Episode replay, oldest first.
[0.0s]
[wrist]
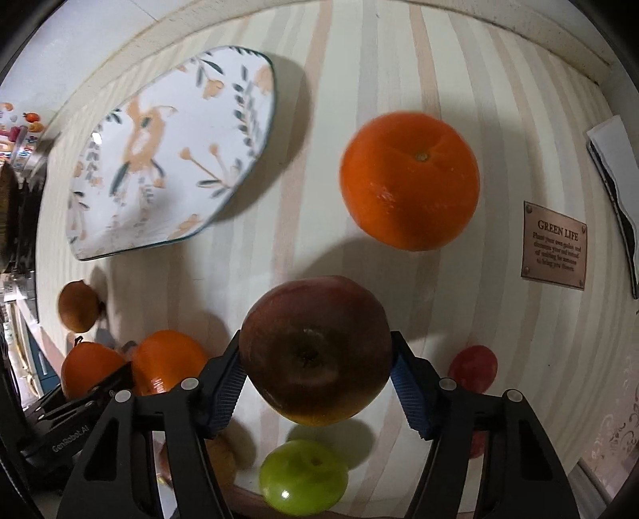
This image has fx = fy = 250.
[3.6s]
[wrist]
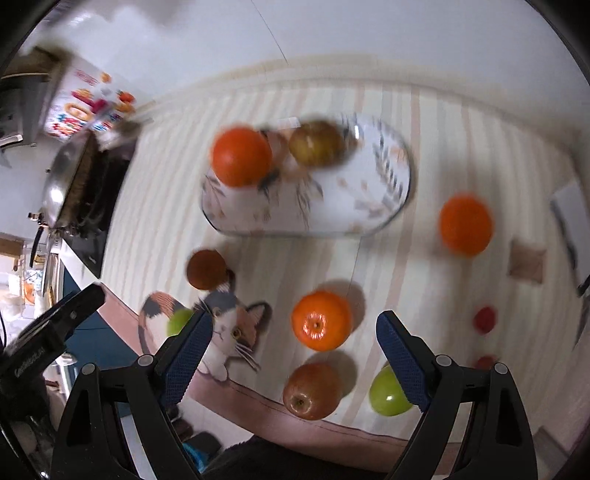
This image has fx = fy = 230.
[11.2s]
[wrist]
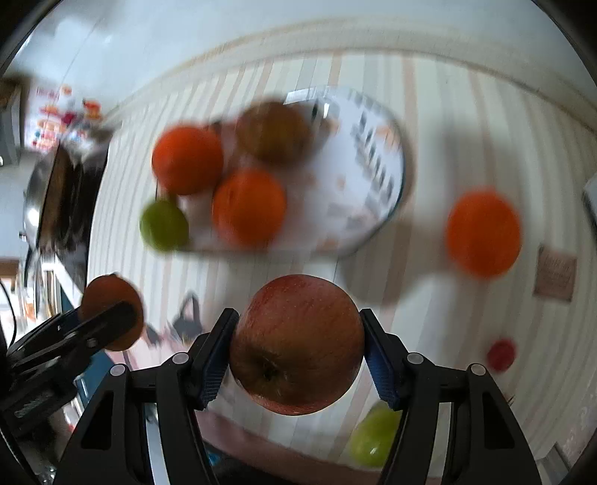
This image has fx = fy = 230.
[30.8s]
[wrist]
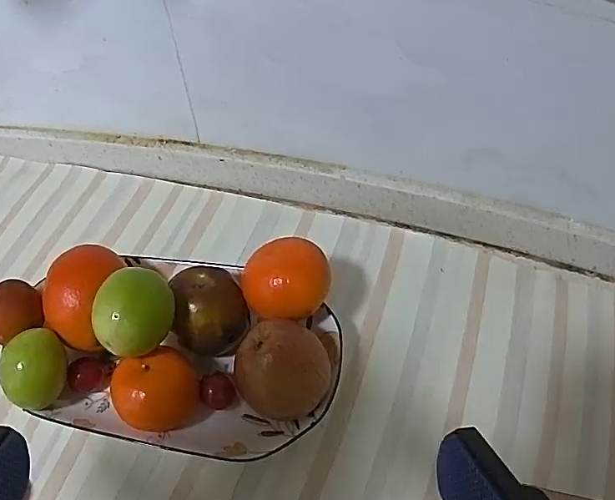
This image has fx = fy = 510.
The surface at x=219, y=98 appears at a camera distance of 448 mm.
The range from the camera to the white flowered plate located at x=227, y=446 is 337 mm.
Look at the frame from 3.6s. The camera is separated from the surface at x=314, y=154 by 227 mm.
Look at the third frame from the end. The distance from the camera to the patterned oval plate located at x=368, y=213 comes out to 240 mm.
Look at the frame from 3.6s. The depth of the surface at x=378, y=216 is 229 mm.
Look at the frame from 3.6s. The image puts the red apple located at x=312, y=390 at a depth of 190 mm.
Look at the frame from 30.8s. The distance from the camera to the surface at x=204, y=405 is 365 mm.
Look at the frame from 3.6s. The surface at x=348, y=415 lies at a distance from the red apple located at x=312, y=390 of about 91 mm.
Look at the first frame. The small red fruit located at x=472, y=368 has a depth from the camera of 105 mm.
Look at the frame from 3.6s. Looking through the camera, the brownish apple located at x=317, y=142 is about 221 mm away.
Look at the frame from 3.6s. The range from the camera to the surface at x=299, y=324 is 220 mm.
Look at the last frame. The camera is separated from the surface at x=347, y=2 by 343 mm.
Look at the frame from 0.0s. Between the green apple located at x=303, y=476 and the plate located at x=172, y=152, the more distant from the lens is the plate.
